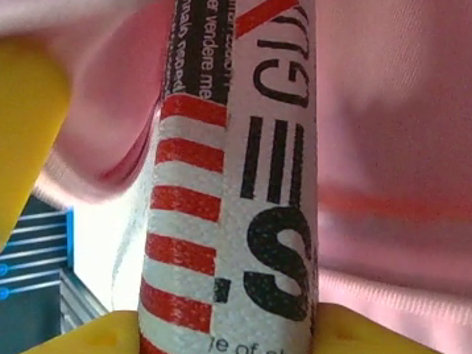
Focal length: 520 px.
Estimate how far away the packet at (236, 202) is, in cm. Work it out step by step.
Physical size: about 2.5 cm
Edge pixels: (149, 202), (315, 202)
Size in the image = 315 - 149 = 166 px
Distance from the camera = focal length * physical size / size in the image = 520 * 2.5 / 166 = 7.8 cm
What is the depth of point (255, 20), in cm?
8.7
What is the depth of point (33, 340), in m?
0.80
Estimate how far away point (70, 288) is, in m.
0.76
